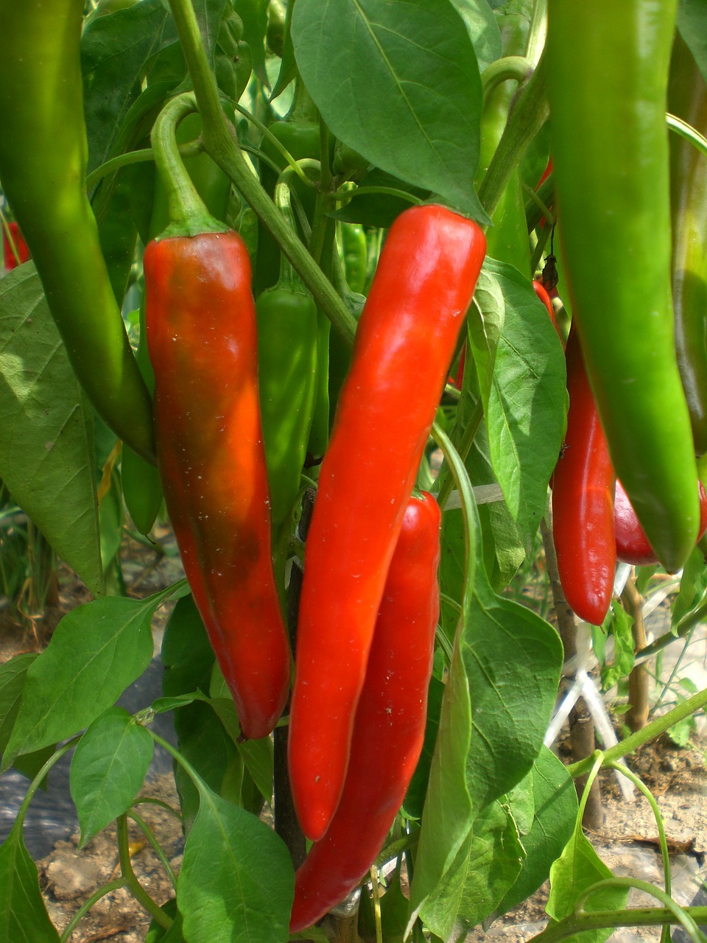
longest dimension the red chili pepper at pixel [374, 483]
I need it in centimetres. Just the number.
15.5
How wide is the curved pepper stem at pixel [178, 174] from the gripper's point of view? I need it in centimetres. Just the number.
0.7
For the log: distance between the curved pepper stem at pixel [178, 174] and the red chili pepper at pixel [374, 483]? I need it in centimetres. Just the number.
9.3
